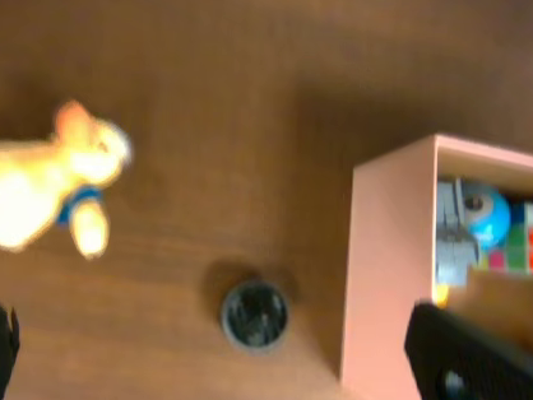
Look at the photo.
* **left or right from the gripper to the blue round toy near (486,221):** right
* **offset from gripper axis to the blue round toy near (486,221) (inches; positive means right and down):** [8.6, 4.1]
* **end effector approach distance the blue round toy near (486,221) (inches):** 8.4
